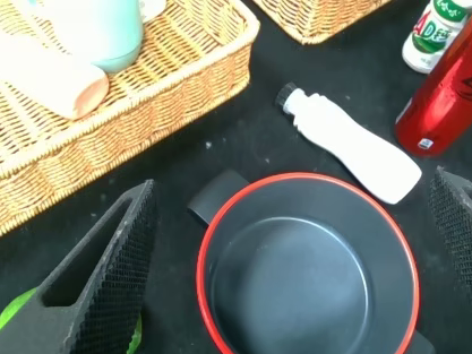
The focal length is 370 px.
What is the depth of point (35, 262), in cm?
27.8
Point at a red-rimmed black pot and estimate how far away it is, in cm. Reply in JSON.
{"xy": [308, 292], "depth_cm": 29.8}
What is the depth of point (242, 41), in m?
0.313
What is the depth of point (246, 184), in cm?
26.4
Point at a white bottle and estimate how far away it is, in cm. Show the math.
Position in the image: (383, 167)
Endpoints: (285, 86), (409, 190)
Size in the image = sqrt((409 - 285)^2 + (190 - 86)^2) = 162 px
Physical size ≈ 15.0 cm
Depth = focal length * physical size / size in the image = 370 * 15.0 / 162 = 34.3 cm
